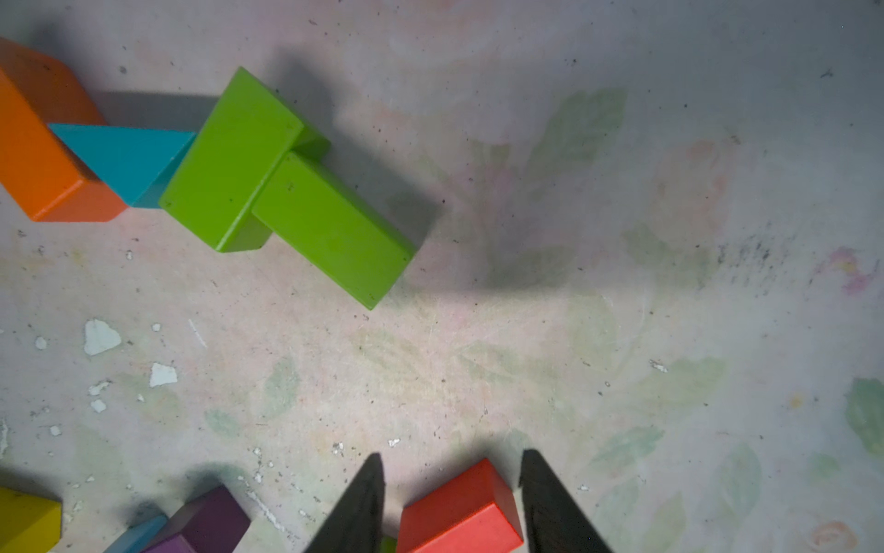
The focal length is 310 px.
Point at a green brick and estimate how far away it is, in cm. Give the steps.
Location: (311, 210)
Edges: (271, 177), (396, 279)
Size in the image = √((396 − 271)² + (279 − 177)²) = 161 px
True size ≈ 6.2 cm
Distance = focal length × true size ÷ size in the image = 310 × 6.2 ÷ 161 = 11.9 cm
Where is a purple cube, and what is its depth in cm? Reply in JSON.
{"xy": [207, 526], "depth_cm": 16.4}
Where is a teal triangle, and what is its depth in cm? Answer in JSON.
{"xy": [133, 158], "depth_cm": 12.0}
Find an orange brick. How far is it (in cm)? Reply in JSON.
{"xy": [464, 519], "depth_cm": 15.2}
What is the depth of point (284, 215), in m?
0.12
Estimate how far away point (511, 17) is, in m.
0.14
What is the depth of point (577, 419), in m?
0.17
